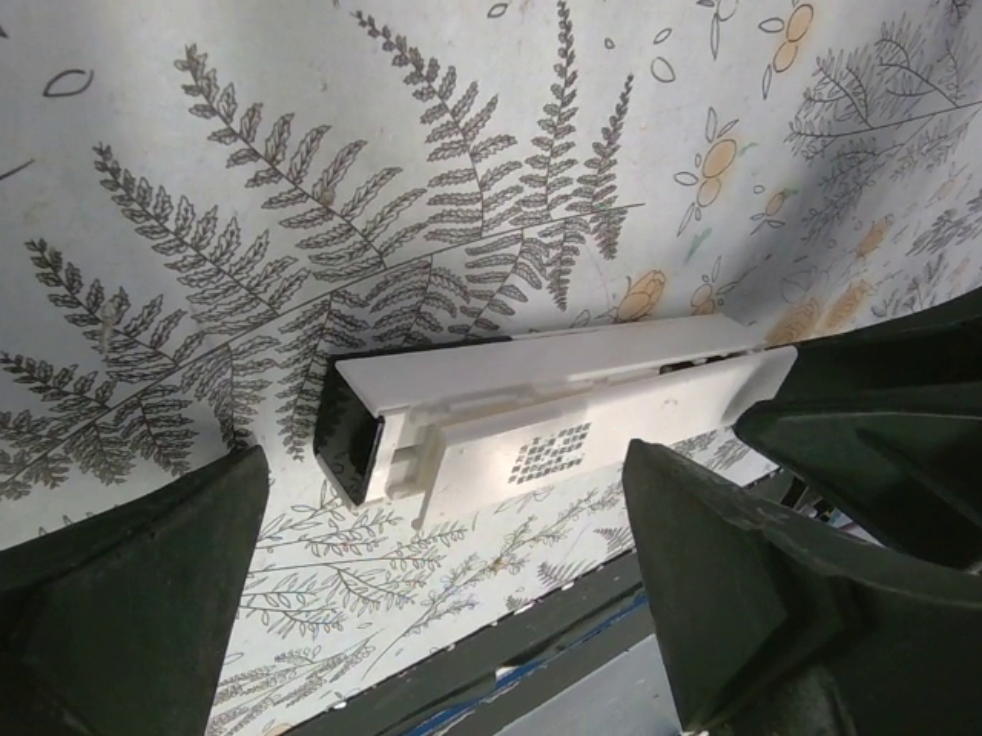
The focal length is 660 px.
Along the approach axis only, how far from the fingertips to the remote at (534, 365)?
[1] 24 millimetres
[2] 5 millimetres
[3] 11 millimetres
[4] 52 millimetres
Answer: [1]
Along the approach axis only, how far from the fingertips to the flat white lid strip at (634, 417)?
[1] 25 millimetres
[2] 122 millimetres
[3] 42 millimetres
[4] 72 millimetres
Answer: [1]
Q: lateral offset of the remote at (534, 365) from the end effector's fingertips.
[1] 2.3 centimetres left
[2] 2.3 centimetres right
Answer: [2]
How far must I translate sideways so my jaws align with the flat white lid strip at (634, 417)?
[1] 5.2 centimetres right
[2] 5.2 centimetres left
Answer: [1]
